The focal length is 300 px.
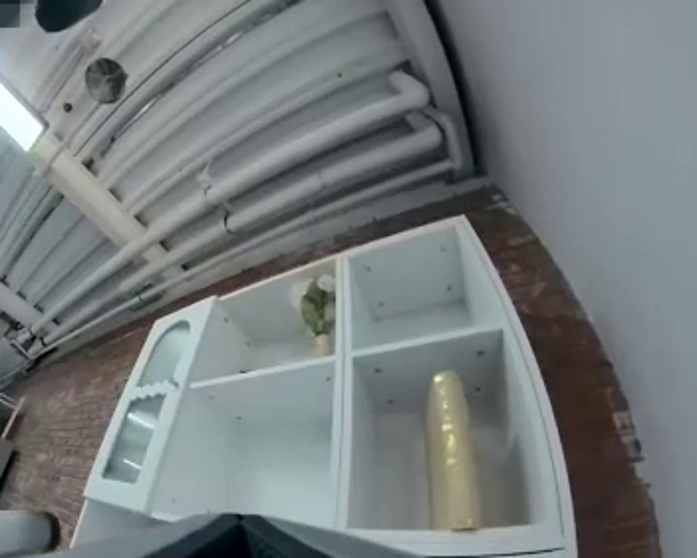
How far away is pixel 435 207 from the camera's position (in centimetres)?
145.1

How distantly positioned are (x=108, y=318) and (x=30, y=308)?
1.681 m

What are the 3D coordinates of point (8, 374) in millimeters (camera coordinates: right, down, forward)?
(-4633, 1049, 2276)

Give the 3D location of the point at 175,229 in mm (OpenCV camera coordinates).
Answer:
(-870, -301, 1420)

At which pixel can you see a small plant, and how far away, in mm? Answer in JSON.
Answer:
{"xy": [316, 308], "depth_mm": 730}

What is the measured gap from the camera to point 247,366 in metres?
0.919

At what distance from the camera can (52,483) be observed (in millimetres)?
854

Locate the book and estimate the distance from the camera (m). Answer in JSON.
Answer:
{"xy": [455, 451], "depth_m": 0.367}

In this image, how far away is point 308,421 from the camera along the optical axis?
2.363ft

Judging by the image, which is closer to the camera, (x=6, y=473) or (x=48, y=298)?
(x=6, y=473)

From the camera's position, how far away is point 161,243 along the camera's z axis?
1.613 meters

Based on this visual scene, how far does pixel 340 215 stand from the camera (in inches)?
60.17

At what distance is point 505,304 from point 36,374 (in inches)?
165.04

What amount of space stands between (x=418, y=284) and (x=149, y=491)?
826 mm

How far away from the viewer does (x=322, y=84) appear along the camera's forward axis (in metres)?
1.468

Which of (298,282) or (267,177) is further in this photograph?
(267,177)

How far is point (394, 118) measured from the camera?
1204 millimetres

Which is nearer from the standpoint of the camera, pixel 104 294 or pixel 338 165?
pixel 338 165

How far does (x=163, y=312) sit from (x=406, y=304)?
1.638m

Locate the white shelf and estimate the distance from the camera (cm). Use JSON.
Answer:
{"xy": [302, 431], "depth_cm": 70.2}
